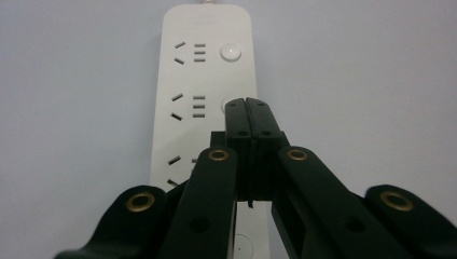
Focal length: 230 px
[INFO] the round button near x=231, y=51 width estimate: 0.6 inches.
